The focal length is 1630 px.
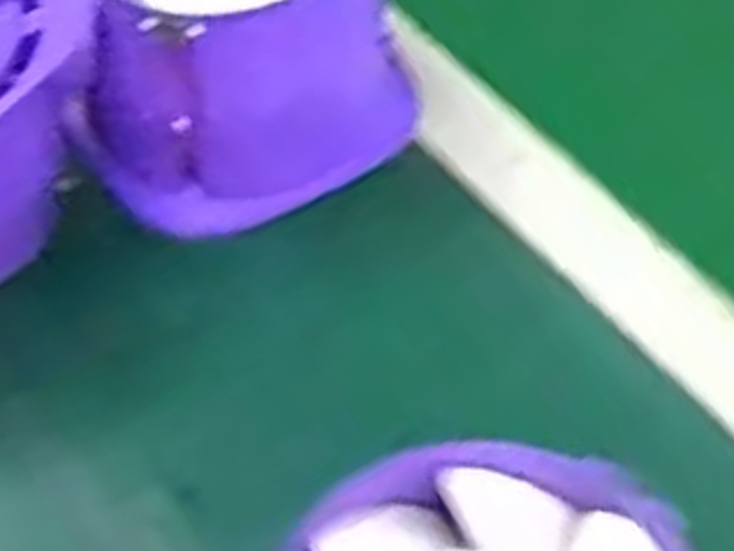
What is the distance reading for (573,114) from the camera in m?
1.212

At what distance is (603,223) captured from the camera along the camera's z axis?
66.4 centimetres

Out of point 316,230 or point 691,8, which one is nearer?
point 316,230

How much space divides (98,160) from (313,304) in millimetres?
103

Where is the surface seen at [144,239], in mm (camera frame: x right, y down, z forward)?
(-89, -14, 653)

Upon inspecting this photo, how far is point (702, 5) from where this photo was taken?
1136 mm

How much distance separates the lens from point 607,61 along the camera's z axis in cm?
118.4

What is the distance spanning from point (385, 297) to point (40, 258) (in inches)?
5.47

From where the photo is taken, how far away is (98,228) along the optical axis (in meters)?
0.647

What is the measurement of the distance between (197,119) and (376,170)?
0.291ft

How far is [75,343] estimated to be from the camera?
642mm

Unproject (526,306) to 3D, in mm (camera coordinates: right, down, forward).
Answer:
(63, 12, 643)

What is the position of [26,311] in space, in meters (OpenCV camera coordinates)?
(-0.136, 0.014, 0.646)

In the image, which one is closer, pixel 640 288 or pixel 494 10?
pixel 640 288

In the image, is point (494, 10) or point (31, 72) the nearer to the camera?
point (31, 72)

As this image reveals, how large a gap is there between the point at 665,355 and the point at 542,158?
109mm

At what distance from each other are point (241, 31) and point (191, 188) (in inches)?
2.96

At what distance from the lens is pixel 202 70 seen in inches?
23.77

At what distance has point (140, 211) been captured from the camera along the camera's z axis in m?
0.647

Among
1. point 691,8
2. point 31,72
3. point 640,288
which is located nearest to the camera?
point 31,72

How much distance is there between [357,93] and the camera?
2.153 feet

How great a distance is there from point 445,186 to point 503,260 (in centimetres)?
4.4

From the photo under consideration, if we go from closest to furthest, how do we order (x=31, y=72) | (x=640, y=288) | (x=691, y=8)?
(x=31, y=72), (x=640, y=288), (x=691, y=8)
